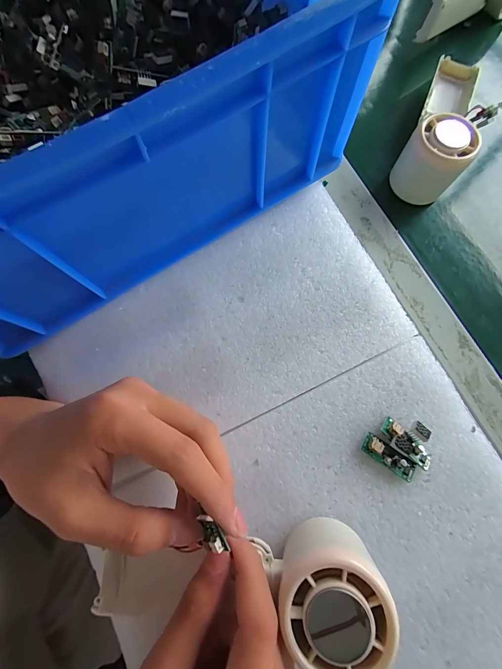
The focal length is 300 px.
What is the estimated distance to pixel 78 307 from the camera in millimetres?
227

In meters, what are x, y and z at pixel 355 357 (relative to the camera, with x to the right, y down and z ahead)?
(0.078, 0.017, 0.223)

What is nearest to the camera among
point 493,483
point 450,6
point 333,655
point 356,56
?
point 333,655

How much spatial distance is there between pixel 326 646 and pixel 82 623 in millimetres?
295

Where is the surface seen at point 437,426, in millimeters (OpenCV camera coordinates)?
(133, 66, 213)

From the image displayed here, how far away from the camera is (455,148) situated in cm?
25.2

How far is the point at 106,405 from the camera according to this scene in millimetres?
145

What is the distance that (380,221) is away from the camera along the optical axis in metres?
0.292

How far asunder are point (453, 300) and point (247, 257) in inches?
7.74

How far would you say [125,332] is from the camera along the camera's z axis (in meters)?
0.233

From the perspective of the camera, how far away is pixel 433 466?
207 mm

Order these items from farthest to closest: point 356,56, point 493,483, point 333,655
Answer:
point 493,483, point 356,56, point 333,655

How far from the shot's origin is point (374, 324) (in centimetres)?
22.9

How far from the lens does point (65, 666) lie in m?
0.297

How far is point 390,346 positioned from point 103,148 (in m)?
0.214

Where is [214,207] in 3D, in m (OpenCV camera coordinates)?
(-0.028, -0.097, 0.227)

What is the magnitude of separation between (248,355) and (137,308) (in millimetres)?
96

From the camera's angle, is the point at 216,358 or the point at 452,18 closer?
the point at 216,358

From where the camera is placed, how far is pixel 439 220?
29.7cm

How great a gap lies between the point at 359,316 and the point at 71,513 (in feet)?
0.703

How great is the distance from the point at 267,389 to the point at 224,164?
6.06 inches

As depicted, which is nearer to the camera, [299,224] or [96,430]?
[96,430]

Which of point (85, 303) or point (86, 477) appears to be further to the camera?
point (85, 303)
